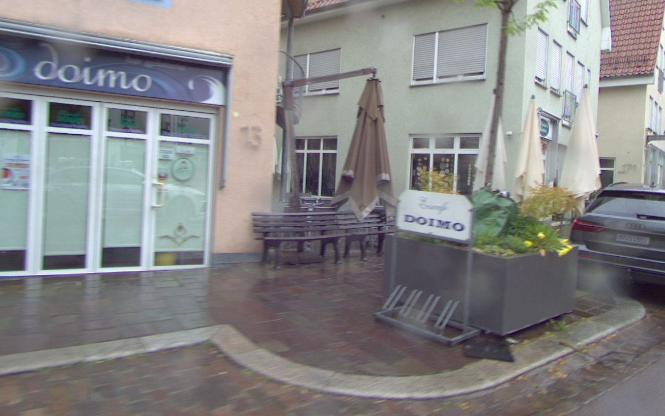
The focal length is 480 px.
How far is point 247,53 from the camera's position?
707 centimetres

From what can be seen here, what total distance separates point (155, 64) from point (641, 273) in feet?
22.2

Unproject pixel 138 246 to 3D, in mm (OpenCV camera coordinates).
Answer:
(-2700, 512, 6703)

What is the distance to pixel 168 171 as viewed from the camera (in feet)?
22.6

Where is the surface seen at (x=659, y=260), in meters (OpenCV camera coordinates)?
(3.95, 0.60, 6.00)

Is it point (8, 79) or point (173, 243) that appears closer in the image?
point (8, 79)

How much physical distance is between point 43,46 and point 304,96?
11.2 m

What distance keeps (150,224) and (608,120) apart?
2149cm

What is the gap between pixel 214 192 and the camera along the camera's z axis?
703 cm

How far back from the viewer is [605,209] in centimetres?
637

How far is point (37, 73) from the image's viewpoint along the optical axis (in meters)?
5.81

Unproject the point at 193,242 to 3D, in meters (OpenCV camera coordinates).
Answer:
(-2.04, 0.48, 7.09)

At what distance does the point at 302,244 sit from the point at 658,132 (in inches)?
993

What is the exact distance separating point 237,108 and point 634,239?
554 centimetres

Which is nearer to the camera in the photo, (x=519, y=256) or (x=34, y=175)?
(x=519, y=256)

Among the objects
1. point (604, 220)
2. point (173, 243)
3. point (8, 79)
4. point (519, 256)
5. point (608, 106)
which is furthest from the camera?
point (608, 106)

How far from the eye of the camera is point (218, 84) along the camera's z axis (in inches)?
271

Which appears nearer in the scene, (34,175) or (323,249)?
(34,175)

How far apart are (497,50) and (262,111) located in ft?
11.6

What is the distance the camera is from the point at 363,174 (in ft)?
27.5

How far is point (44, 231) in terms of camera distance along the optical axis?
618 cm

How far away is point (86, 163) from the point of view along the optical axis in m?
6.31

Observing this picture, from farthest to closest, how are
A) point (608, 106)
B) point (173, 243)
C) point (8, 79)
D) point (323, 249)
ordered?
point (608, 106) > point (323, 249) > point (173, 243) > point (8, 79)
